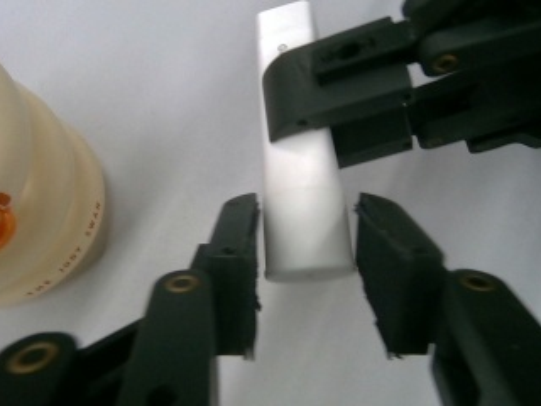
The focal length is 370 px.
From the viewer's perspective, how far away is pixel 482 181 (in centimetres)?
21.4

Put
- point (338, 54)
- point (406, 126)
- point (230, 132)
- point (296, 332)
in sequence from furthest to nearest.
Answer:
point (230, 132)
point (296, 332)
point (406, 126)
point (338, 54)

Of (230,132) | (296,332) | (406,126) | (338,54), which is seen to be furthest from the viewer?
(230,132)

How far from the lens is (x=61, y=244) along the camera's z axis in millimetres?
166

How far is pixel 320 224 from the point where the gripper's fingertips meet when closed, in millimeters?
30

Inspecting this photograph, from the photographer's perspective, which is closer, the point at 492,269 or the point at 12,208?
the point at 12,208

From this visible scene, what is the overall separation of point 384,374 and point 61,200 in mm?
174

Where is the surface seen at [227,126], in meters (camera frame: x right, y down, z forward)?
(-0.026, -0.046, 0.218)

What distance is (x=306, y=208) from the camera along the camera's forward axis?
3.34 inches

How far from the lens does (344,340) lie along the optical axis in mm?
189

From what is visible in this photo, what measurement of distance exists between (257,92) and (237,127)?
2.7 cm

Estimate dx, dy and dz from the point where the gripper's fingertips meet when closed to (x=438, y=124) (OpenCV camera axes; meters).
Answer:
(0.049, -0.035, 0.013)

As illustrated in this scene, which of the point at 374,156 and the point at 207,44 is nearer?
the point at 374,156

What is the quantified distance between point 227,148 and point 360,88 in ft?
0.444

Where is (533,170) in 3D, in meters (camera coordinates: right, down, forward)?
(0.157, -0.020, 0.217)

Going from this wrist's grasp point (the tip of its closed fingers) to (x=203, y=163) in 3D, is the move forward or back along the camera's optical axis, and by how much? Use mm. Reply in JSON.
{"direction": "forward", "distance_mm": 98}

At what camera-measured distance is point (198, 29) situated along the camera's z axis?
0.769 feet

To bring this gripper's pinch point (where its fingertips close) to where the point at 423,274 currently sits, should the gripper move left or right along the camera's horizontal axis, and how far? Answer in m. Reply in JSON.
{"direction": "right", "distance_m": 0.018}

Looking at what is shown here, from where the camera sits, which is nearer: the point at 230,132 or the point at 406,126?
the point at 406,126

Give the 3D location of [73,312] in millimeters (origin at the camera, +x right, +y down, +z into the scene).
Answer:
(-102, 56, 188)

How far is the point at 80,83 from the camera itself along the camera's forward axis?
0.222 metres

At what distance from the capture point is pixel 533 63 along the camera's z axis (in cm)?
11.6

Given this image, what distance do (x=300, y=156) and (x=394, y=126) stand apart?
37mm

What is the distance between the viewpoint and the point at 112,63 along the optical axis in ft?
0.742

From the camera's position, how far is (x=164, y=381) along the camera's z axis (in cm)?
4.7

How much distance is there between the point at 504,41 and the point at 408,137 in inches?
1.35

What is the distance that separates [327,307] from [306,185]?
123 millimetres
